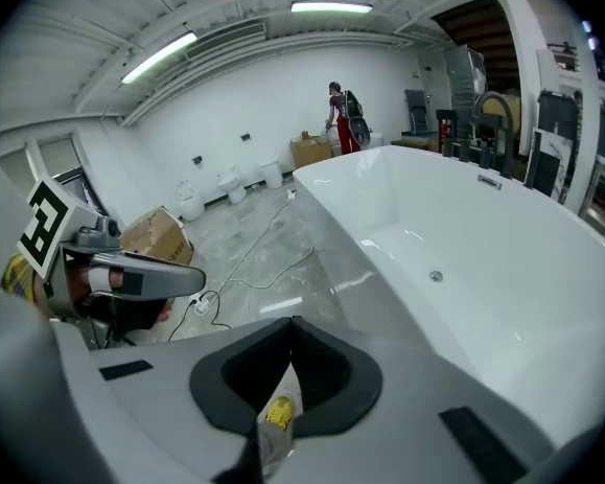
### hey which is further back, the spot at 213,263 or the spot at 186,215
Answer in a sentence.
My answer is the spot at 186,215.

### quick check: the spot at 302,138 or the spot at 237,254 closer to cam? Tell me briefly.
The spot at 237,254, it seems.

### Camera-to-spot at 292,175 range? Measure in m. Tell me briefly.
About 3.22m.

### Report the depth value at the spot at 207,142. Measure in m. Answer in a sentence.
It's 2.48m away.

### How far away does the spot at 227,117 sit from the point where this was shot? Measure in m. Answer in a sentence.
The depth is 2.32m.

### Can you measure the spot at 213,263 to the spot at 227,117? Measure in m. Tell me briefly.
Just about 2.80m.

